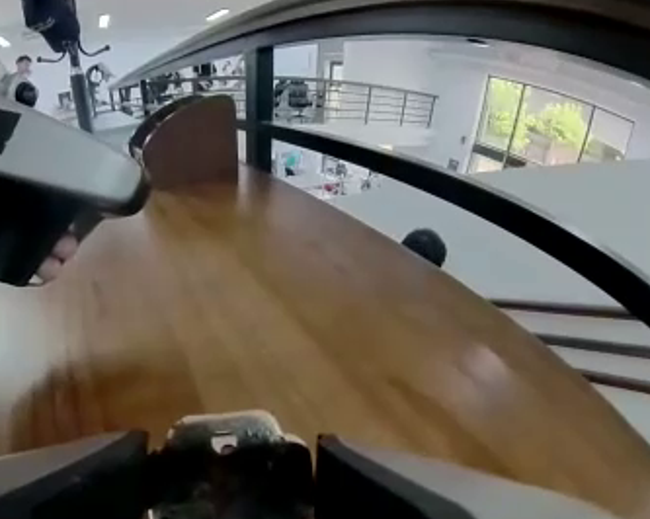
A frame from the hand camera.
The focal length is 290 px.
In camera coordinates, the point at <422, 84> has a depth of 7.50 m.
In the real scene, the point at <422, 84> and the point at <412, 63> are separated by 0.62 m, point to point.
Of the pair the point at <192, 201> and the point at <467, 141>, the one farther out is the point at <467, 141>.
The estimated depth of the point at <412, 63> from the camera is 7.11 m.
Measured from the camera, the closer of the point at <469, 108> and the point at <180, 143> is the point at <180, 143>.
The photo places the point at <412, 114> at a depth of 7.85 m.
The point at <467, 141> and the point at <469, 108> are 0.84 m apart.
